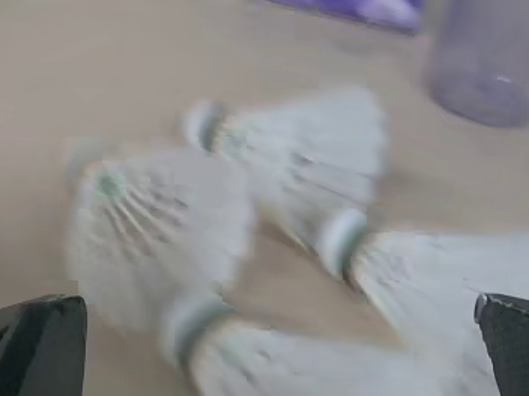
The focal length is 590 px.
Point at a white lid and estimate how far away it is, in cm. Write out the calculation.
Location: (337, 233)
Edges: (325, 267), (351, 209)
Size in the image = sqrt((351 - 325)^2 + (267 - 209)^2) = 64 px
Real size: about 2.4 cm
Distance from the camera = focal length * real size / size in the image = 590 * 2.4 / 64 = 22.1 cm
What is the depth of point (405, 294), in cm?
20.0
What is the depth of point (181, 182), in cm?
21.0
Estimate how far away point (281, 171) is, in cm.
23.0
